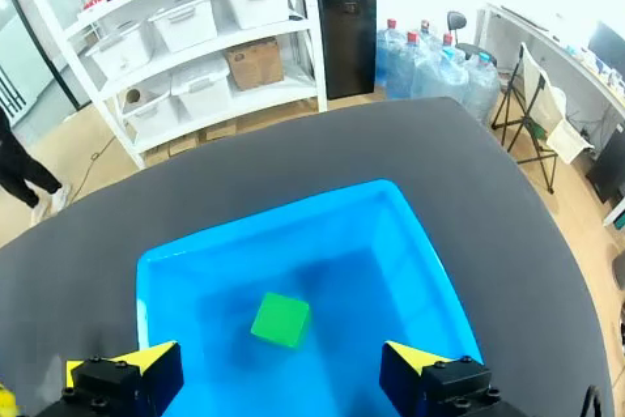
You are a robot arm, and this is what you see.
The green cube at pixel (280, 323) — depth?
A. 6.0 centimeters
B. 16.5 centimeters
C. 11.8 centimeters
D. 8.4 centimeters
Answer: B
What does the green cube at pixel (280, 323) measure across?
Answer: 3.0 centimeters
